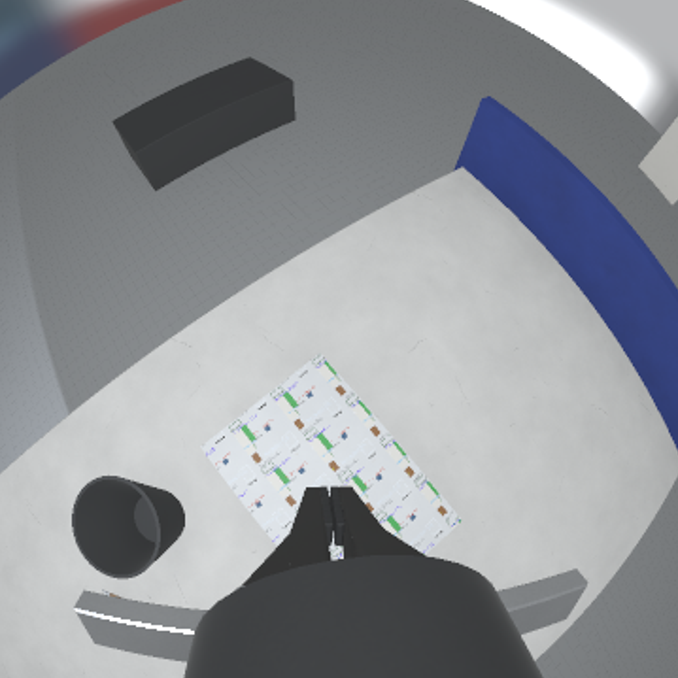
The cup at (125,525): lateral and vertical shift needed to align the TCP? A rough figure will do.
The offset is 175 millimeters left and 162 millimeters down.
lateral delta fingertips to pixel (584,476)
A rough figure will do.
About 320 millimeters right.
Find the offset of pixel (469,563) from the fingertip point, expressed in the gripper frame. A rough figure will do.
164 millimeters right, 201 millimeters down and 152 millimeters forward, gripper frame.
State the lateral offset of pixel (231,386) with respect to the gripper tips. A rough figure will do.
Close to 73 millimeters left.
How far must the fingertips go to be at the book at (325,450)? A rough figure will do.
Estimated at 228 millimeters.
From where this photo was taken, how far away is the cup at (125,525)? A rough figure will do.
The camera is 310 millimeters from the cup at (125,525).
